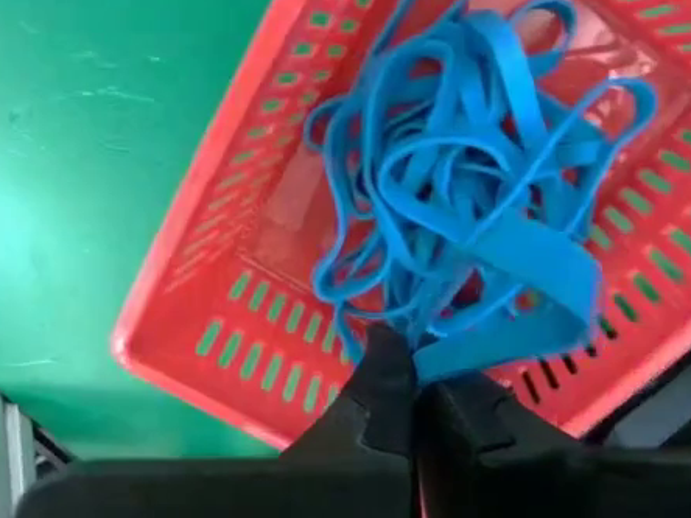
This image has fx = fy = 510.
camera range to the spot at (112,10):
149 mm
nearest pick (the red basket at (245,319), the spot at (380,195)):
the spot at (380,195)
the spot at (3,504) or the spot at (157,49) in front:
the spot at (157,49)
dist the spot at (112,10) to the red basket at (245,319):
100 mm
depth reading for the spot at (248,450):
232 mm
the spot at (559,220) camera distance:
138 mm
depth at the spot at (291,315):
177 mm
